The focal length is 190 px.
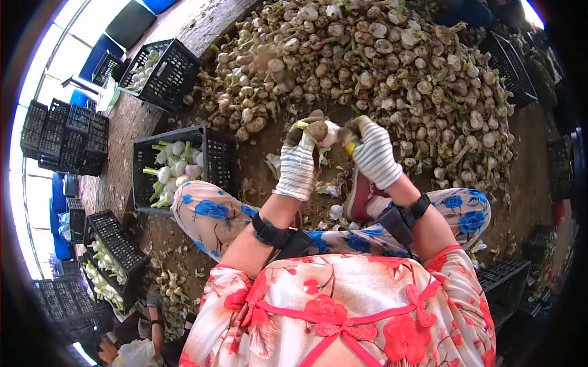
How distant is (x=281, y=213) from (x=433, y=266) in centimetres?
27.4

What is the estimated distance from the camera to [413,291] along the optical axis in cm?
16.3

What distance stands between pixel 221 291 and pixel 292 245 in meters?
0.142

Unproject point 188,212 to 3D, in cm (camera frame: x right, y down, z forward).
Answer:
(-21.8, 7.2, 32.9)

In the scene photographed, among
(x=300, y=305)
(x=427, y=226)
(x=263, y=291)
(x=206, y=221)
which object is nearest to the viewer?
(x=300, y=305)

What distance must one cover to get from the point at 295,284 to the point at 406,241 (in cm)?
19.7

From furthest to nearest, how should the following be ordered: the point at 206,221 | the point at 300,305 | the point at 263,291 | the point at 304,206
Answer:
1. the point at 304,206
2. the point at 206,221
3. the point at 263,291
4. the point at 300,305

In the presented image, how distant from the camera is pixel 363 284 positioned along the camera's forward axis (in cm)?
19.3

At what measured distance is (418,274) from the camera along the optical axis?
0.622ft

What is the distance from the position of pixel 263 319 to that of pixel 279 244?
143mm

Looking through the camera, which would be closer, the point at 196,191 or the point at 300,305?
the point at 300,305

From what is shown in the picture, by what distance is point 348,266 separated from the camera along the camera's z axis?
222 mm

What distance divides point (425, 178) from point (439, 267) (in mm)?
479

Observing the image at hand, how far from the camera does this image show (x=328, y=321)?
15.4 cm

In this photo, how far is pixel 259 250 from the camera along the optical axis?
0.287 m

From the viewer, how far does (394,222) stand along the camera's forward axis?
0.850 ft

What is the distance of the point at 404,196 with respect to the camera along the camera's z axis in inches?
10.43

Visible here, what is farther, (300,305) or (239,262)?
(239,262)

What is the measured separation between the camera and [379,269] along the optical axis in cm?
21.0

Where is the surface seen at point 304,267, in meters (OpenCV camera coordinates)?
(0.010, 0.120, 0.225)

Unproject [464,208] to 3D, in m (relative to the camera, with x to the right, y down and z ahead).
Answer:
(0.366, 0.070, 0.286)

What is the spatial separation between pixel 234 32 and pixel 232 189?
82.0 centimetres
